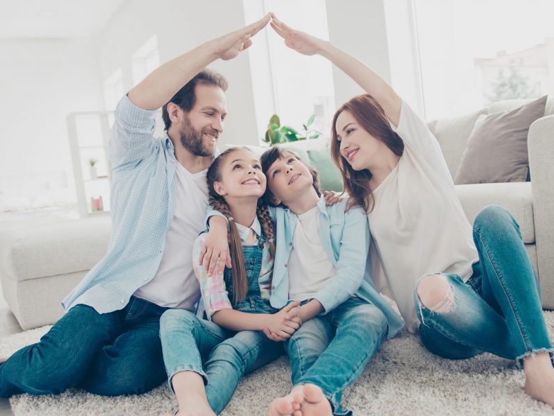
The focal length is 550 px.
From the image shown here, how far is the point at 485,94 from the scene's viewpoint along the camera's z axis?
141 inches

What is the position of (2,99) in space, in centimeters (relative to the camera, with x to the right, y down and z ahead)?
(-444, -175, 890)

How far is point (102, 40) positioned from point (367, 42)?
260 inches

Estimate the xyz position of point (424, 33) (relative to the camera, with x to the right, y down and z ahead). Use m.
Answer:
(0.96, -1.13, 3.61)

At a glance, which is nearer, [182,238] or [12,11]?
[182,238]

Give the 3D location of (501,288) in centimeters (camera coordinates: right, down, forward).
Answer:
(47, 17, 116)

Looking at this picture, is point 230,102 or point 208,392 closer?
point 208,392

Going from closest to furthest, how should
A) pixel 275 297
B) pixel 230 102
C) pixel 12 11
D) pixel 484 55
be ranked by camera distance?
pixel 275 297 < pixel 484 55 < pixel 230 102 < pixel 12 11

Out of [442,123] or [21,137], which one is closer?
[442,123]

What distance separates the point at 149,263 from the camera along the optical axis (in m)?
1.51

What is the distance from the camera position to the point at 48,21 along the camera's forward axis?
8.14 meters

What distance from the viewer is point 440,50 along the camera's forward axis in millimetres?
3680

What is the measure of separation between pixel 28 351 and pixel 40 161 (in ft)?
27.9

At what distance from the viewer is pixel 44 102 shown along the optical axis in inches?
362

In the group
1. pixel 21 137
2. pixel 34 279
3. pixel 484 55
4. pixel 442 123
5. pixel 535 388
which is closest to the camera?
pixel 535 388

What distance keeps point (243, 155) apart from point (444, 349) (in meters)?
0.73

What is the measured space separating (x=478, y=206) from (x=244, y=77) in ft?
11.0

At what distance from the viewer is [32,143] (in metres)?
9.10

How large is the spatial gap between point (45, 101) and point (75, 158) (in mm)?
3369

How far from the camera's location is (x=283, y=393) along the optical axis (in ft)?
4.32

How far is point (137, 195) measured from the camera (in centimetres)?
154

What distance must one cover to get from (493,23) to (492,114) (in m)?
1.23

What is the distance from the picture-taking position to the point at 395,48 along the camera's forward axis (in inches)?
137
